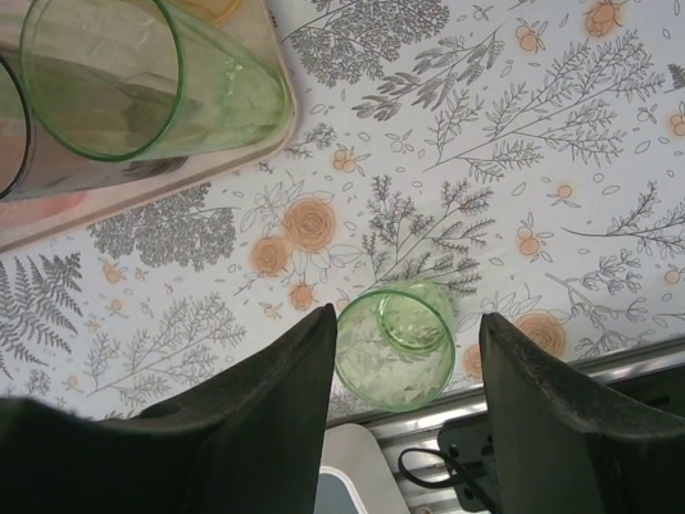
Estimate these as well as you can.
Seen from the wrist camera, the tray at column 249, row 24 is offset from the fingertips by 11 cm left.
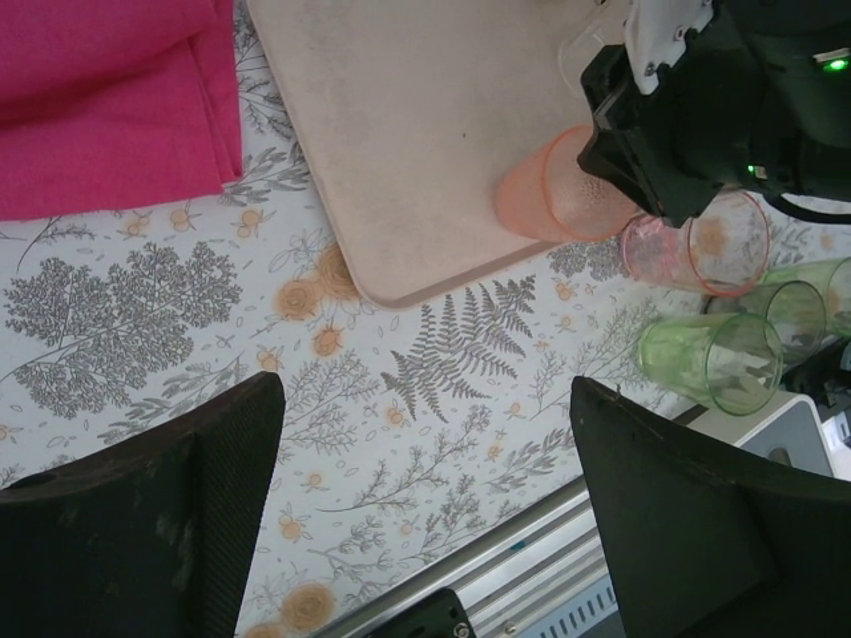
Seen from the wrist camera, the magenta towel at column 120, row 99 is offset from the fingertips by 19 cm left.
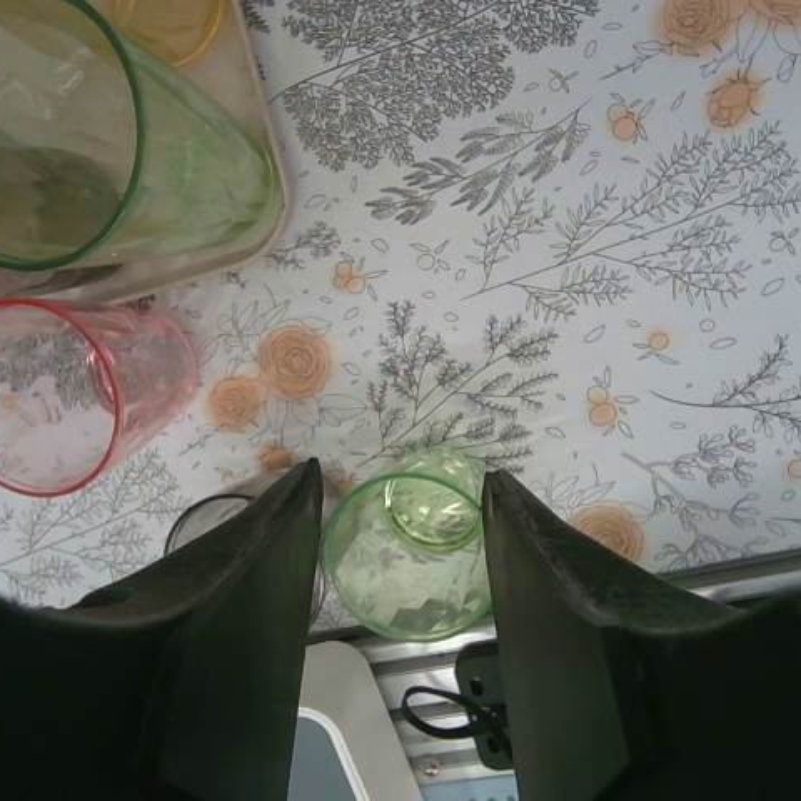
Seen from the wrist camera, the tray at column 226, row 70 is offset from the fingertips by 9 cm left.
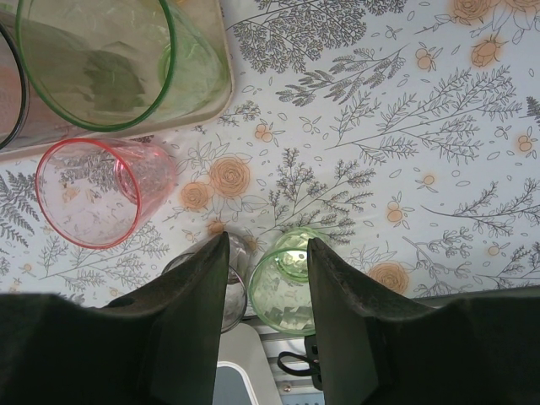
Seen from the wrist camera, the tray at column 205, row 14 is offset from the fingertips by 6 cm left.
